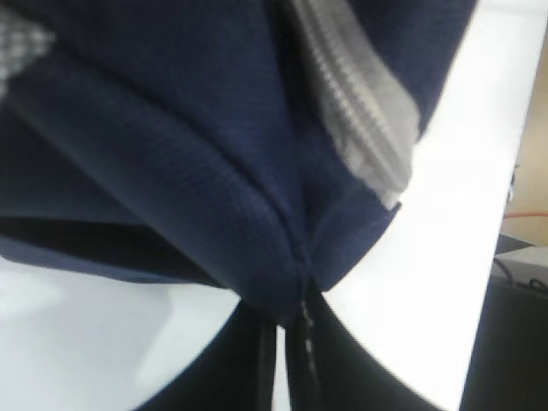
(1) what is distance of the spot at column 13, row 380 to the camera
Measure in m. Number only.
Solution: 0.188
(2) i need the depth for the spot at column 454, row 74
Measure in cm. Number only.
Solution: 22.4
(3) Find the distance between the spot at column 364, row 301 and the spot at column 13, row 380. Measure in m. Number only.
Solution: 0.162
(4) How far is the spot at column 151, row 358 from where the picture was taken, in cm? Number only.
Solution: 19.1
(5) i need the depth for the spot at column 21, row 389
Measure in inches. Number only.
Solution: 7.4
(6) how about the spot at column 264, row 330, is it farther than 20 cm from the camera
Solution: nope
